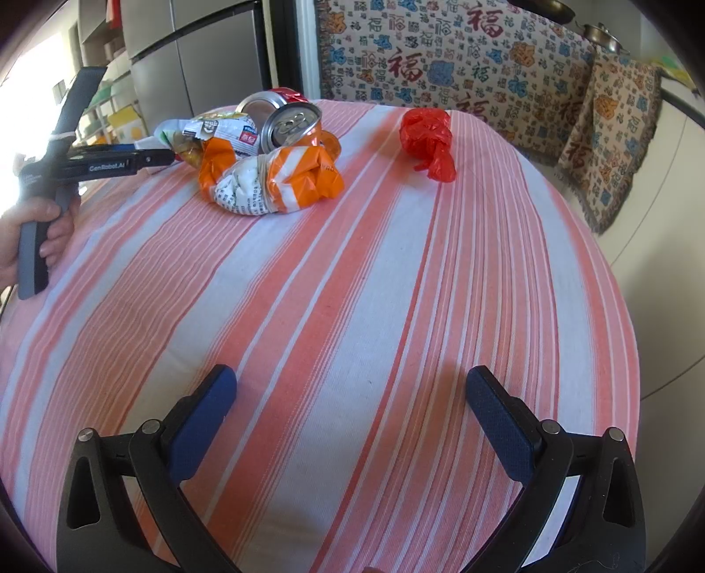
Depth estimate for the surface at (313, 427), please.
~9.3 centimeters

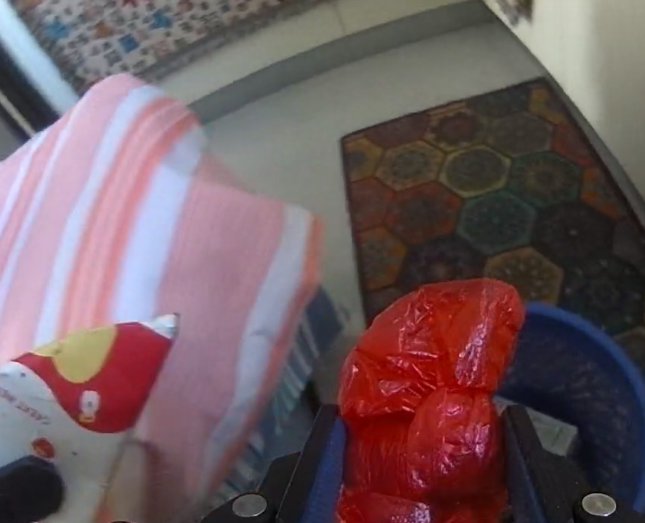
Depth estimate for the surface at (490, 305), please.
~12.0 centimeters

